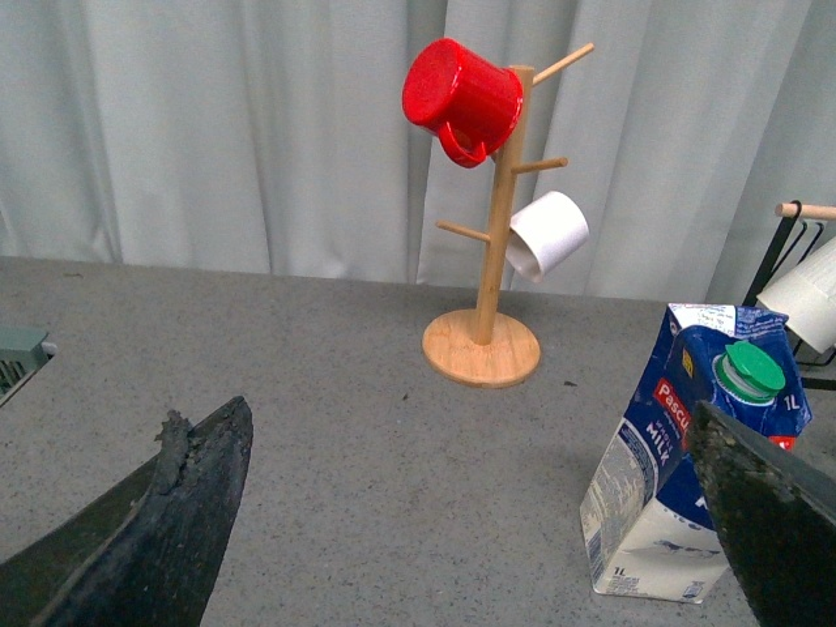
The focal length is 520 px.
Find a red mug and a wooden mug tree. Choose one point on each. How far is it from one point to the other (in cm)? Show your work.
Red mug: at (465, 98), depth ≈ 37.9 cm
Wooden mug tree: at (477, 346), depth ≈ 57.6 cm
Gap in the image plane ≈ 19.3 cm
Depth gap = 57.6 - 37.9 = 19.7 cm
Total distance = √(gap in the image plane² + depth gap²) = √(19.3² + 19.7²) = 27.6 cm
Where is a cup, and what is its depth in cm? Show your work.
Position in the image: (550, 229)
Edges: (511, 263), (575, 205)
Apparent size = √((575 - 511)² + (263 - 205)²) = 86 px
True size ≈ 8.9 cm
Distance = focal length × true size / apparent size = 520 × 8.9 / 86 = 53.8 cm
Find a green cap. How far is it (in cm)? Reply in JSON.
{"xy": [750, 372], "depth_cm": 25.8}
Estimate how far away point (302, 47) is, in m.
0.555
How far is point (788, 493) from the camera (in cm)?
7.6
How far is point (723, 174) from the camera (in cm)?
60.5
